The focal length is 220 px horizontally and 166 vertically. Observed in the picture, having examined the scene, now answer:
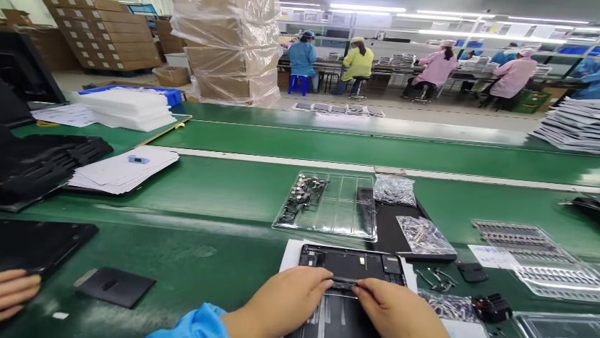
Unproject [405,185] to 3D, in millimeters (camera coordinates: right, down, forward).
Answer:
(308, 63, 646)

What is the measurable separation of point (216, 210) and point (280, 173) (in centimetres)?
23.6

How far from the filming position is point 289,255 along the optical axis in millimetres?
392

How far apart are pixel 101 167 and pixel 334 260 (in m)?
0.712

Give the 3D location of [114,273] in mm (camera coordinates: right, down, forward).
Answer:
(-317, 238, 410)

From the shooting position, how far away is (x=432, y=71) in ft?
11.875

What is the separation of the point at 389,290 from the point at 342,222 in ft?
0.796

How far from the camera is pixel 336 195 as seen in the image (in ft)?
1.951

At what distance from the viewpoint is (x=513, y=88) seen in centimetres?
361.5

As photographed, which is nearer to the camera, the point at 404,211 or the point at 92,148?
the point at 404,211

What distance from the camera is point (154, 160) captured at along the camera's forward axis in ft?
2.288

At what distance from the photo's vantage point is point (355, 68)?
3.560m

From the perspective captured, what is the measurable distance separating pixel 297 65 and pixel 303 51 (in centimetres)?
32.2

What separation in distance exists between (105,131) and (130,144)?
7.01 inches

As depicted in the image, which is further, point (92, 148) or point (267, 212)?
point (92, 148)

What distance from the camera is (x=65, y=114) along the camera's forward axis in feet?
3.266

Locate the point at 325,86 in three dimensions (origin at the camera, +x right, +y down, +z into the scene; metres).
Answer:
(0.548, -2.316, 4.622)

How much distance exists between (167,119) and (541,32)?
5.054m

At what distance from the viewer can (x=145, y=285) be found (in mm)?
392

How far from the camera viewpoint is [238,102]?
4.279ft
